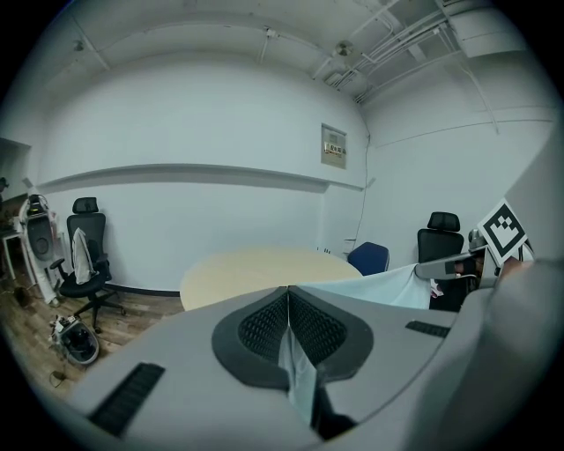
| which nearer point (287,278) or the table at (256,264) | point (287,278) |
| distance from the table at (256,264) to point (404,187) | 192 centimetres |
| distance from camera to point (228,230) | 136 centimetres |
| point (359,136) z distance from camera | 167 centimetres |
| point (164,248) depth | 112 centimetres |
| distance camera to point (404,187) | 131 centimetres |
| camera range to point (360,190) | 185 centimetres |
